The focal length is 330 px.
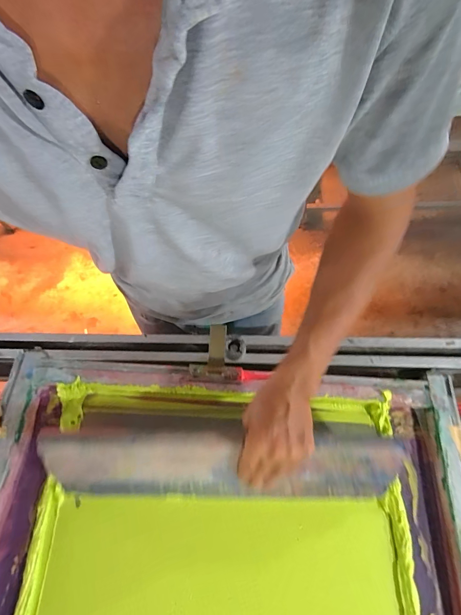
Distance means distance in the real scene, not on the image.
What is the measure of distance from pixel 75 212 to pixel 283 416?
0.31 meters

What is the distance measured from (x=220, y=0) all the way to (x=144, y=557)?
22.70 inches

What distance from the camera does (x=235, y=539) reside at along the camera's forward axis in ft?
1.54

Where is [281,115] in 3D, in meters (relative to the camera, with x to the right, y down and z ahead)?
(0.033, -0.126, 0.220)

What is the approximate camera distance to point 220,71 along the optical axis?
0.19m

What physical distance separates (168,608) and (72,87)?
1.859ft

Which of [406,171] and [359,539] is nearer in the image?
[406,171]

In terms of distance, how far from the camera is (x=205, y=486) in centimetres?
46.2

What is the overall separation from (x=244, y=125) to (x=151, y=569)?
1.758 ft

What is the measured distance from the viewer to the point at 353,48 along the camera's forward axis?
19.8cm

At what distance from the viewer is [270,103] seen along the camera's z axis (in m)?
0.21

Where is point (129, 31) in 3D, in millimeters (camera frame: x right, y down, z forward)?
(-53, -143, 174)

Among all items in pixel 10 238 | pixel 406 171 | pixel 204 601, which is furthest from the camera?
pixel 10 238

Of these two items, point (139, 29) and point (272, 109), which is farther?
point (272, 109)

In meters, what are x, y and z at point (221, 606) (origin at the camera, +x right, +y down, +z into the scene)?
(-0.012, 0.386, 0.432)

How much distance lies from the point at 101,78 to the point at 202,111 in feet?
0.20

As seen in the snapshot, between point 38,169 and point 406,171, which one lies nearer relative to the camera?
point 38,169

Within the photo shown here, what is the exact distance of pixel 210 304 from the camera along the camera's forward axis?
56.3 centimetres

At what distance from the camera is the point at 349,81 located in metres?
0.21

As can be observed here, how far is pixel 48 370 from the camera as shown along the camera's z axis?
1.724ft

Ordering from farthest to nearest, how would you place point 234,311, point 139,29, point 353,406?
point 234,311 > point 353,406 > point 139,29

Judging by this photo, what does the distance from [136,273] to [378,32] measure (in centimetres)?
35.4

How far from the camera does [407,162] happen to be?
290 mm
